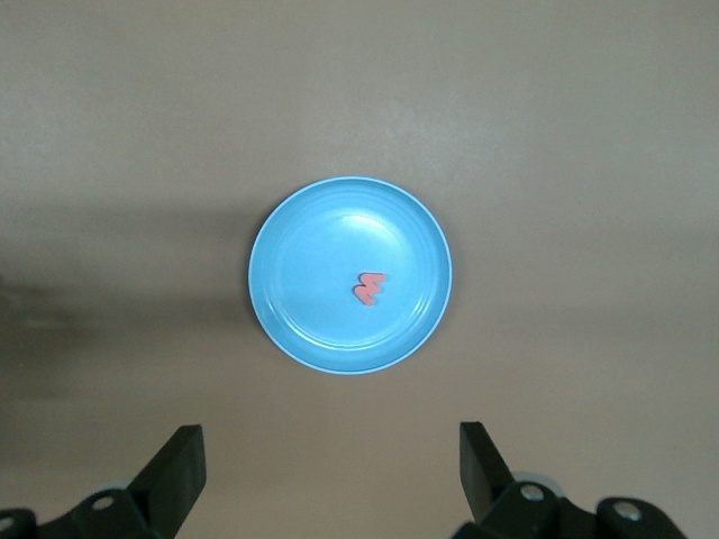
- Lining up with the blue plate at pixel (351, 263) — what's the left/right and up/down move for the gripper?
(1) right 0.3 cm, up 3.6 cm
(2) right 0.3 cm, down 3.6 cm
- 1
